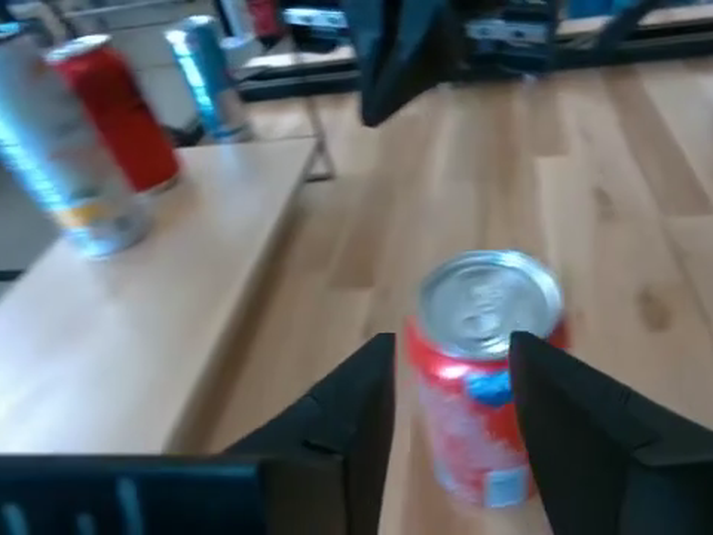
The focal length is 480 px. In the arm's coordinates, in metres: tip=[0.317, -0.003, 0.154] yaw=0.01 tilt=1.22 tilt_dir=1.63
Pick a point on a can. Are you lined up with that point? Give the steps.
Can: pixel (483, 378)
Going straight down, the gripper lands: below the picture
Gap right in the picture ≈ 0.006 m
Gap up in the picture ≈ 0.032 m
Picture right, in the arm's axes = (cos(yaw), sin(yaw)) = (cos(0.01), sin(0.01)) = (1.000, 0.010)
Picture up, in the arm's axes = (-sin(yaw), cos(yaw)) = (-0.010, 1.000)
Move = gap right × picture right + gap up × picture up = 0.006 × (1.000, 0.010) + 0.032 × (-0.010, 1.000) = (0.006, 0.032) m
Target = tip + move = (0.317, -0.003) + (0.006, 0.032) = (0.323, 0.029) m
Length of the move = √(0.006² + 0.032²) = 0.033 m
Lined up (within 0.02 m)? 0.033 ≥ 0.02, so no
